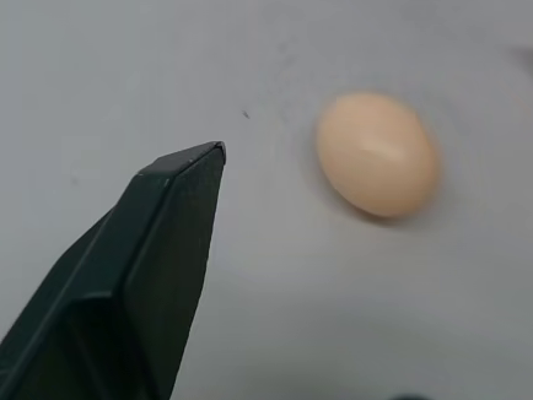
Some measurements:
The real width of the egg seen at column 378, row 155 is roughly 3.7 cm.
